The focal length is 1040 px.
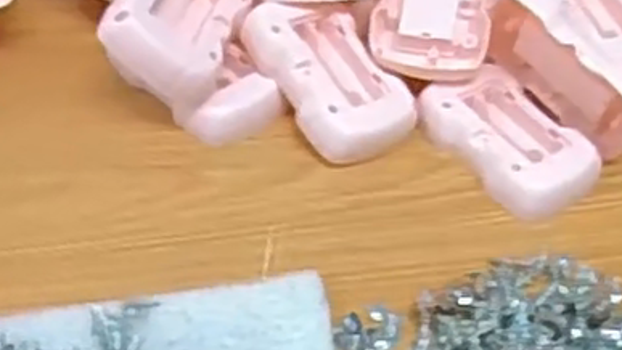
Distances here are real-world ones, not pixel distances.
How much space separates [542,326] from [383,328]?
62 millimetres

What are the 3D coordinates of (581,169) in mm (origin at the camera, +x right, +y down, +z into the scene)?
(123, -3, 464)

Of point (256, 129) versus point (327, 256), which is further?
point (256, 129)

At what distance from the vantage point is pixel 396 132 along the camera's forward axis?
1.555 feet

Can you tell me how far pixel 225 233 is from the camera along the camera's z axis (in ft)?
1.45

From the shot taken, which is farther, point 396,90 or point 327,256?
point 396,90

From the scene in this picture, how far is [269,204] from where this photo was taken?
1.489 ft

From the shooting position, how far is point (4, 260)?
1.416 ft

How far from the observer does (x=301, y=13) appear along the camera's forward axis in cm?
49.2

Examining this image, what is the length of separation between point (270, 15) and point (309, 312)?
0.498 ft

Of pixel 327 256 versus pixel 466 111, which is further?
pixel 466 111

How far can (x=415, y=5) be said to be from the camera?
498mm

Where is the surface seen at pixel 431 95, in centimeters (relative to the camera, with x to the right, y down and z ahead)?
(5.7, -3.7, 48.7)

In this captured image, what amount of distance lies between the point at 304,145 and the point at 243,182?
3.5 centimetres

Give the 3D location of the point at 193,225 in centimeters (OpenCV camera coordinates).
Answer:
(-4.9, 2.2, 44.4)

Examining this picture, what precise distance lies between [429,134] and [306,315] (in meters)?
0.13

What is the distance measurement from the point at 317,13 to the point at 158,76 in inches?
3.48

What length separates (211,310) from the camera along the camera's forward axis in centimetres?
39.8

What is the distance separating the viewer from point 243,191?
0.46 metres

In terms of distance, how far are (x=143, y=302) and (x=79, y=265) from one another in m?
0.05

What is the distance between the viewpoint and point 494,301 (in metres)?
0.41
